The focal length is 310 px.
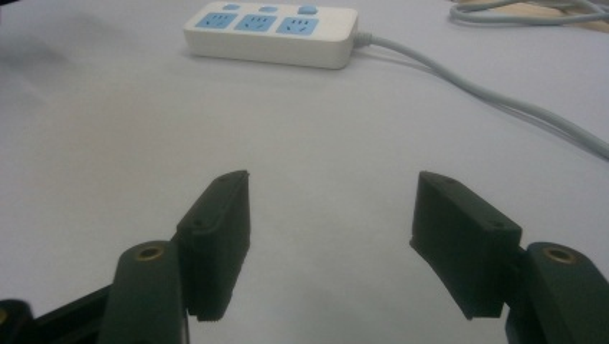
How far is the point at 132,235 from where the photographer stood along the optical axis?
18.7cm

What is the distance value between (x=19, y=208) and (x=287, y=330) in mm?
196

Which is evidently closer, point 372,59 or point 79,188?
point 79,188

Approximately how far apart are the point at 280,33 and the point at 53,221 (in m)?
0.227

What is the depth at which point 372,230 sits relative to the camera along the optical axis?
0.182 m

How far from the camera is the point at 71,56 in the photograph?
1.105 feet

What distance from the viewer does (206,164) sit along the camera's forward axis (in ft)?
0.737

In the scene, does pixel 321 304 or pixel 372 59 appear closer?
pixel 321 304

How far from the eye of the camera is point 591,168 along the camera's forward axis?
0.204 m

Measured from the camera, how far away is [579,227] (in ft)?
0.580

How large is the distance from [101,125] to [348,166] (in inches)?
8.14

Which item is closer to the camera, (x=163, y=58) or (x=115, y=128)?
(x=115, y=128)

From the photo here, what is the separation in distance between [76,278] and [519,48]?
15.96 inches

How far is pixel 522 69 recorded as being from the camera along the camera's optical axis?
0.920 ft

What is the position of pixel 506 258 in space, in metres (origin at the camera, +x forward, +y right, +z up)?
(0.069, 0.045, -0.019)

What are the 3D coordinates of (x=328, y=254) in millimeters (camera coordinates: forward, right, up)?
(174, 13, -46)

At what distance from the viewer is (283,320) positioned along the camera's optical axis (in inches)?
6.00

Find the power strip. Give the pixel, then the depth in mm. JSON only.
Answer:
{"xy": [272, 33], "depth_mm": 285}
